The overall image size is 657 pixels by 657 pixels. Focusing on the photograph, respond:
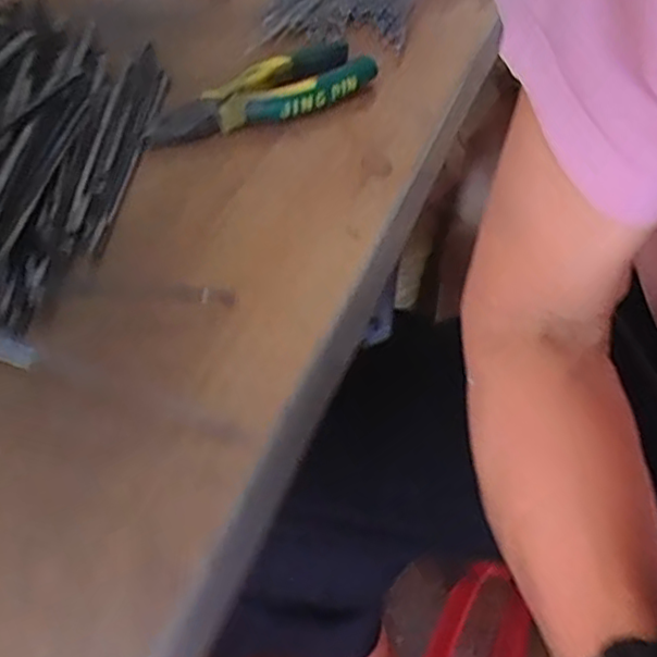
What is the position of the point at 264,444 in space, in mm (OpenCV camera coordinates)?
(-26, 48, 291)

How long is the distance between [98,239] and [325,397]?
0.507 ft

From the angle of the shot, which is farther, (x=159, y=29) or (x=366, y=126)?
(x=159, y=29)

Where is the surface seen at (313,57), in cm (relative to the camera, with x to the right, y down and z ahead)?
(-1.1, -19.6, 50.8)

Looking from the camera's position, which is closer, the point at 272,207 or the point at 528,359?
the point at 528,359

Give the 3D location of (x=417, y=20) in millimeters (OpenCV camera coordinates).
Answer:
(68, -237, 540)

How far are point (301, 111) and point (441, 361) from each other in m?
0.183

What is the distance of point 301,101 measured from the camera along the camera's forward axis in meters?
0.446

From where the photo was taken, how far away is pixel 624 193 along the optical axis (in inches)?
10.41

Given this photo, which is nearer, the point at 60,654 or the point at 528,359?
the point at 60,654

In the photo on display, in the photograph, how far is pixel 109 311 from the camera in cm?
33.6

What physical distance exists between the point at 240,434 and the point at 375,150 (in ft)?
0.713

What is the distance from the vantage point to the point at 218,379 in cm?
31.5

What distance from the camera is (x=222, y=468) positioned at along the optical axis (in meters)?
0.284

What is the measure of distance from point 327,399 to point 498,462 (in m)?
0.077

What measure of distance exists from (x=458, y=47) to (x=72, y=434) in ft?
1.337

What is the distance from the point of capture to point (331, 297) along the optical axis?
0.351 meters

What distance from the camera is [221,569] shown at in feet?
0.836

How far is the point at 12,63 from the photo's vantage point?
0.436 m

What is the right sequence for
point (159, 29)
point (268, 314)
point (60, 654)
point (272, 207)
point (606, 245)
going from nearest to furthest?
point (60, 654) < point (606, 245) < point (268, 314) < point (272, 207) < point (159, 29)

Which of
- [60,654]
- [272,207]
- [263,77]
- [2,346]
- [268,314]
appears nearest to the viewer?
[60,654]

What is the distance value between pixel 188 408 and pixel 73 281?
0.097 metres

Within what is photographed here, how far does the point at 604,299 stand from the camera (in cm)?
29.7
